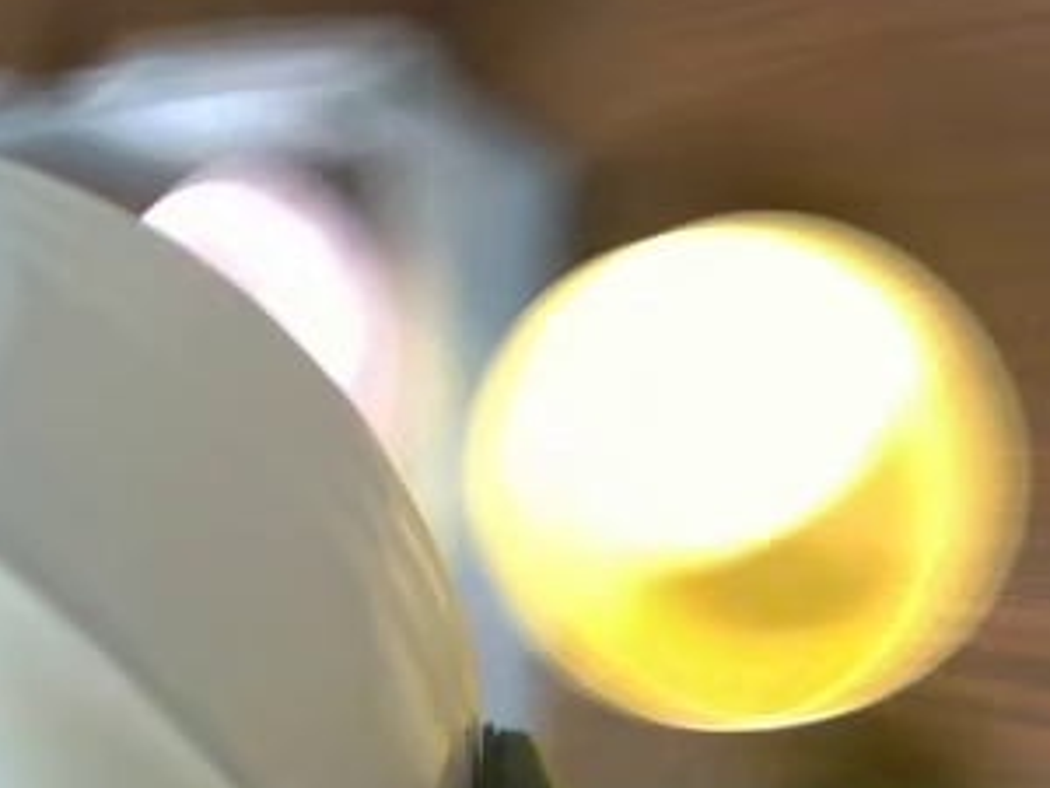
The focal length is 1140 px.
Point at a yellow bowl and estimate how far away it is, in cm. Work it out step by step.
Location: (750, 436)
Opposite edges: (654, 240), (843, 711)
Span in the image = sqrt((843 - 654)**2 + (711 - 240)**2) = 508 px
Real span ~ 12.7 cm
Distance = focal length * real span / span in the image = 1140 * 12.7 / 508 = 28.5 cm
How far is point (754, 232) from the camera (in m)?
0.31
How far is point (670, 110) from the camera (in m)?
0.33
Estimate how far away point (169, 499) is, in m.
0.07
